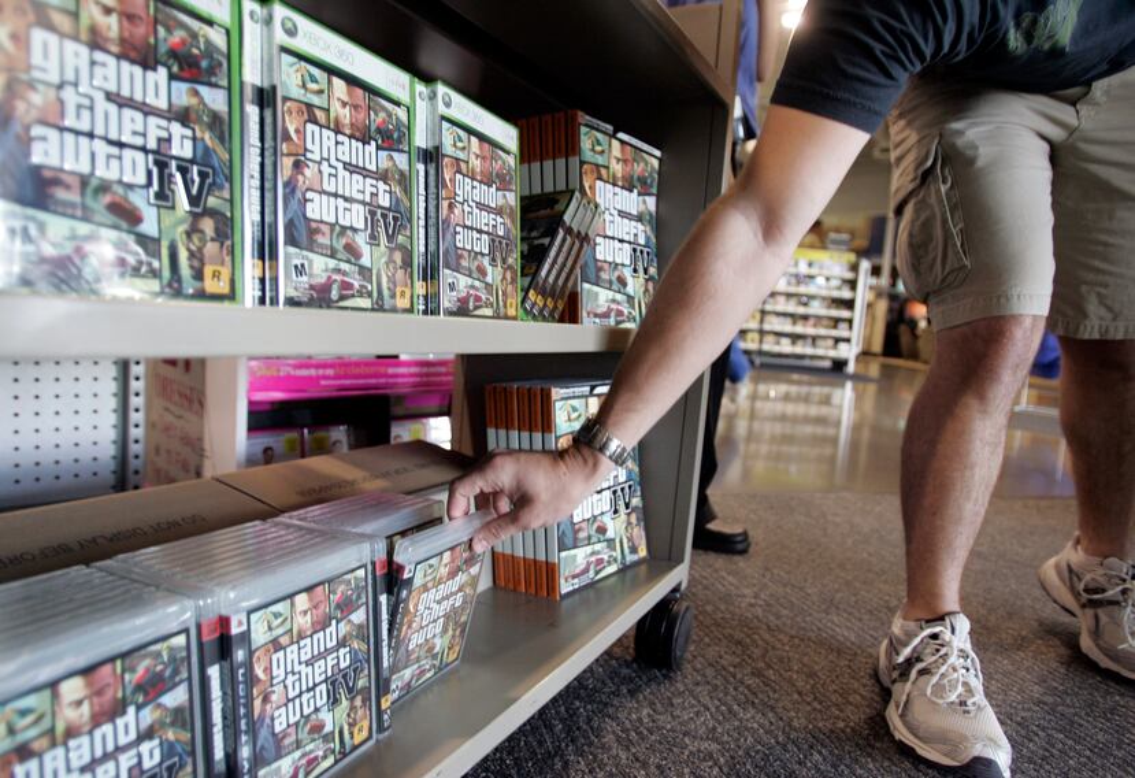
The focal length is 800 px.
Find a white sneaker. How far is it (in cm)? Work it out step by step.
Position in the image: (1097, 604)
Edge pixels: (1067, 545), (1134, 678)
Apparent span = √((1134 − 1067)² + (678 − 545)²) = 149 px
Actual span ≈ 19.0 cm
Distance = focal length × actual span / apparent span = 800 × 19.0 / 149 = 102.0 cm
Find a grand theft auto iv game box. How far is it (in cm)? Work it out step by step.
Position in the image: (471, 208)
Edge pixels: (460, 93), (479, 315)
Apparent span = √((479 − 460)² + (315 − 93)²) = 223 px
Actual span ≈ 19.8 cm
Distance = focal length × actual span / apparent span = 800 × 19.8 / 223 = 71.0 cm
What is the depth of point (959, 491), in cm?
86.8
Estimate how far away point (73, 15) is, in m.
0.43
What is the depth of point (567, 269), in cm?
85.9
